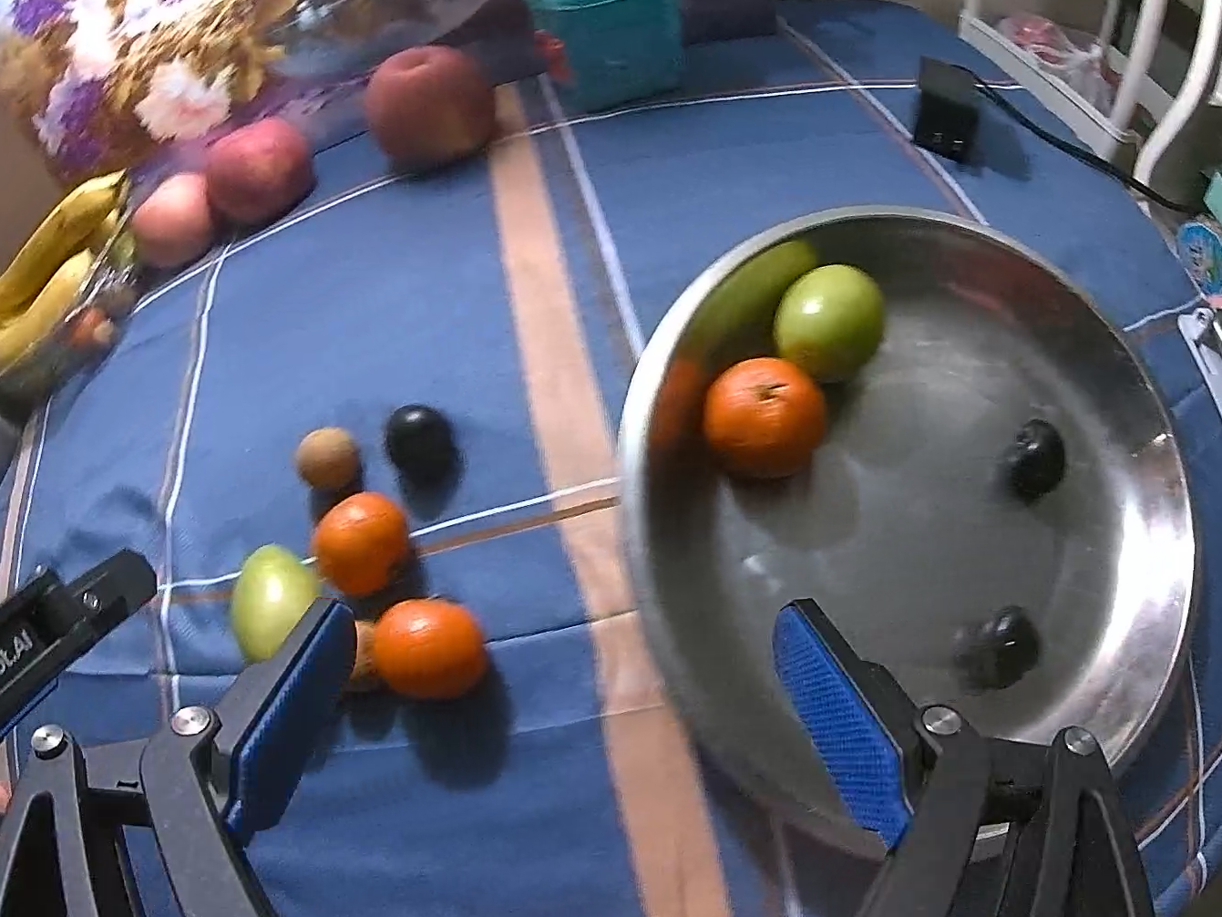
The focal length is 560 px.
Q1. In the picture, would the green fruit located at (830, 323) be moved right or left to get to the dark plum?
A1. left

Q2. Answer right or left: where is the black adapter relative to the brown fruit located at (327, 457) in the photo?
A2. right

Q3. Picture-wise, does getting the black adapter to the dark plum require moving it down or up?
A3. down

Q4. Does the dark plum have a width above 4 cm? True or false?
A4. False

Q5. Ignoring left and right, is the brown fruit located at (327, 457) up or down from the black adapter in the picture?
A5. down

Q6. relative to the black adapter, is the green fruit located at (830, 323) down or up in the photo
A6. down

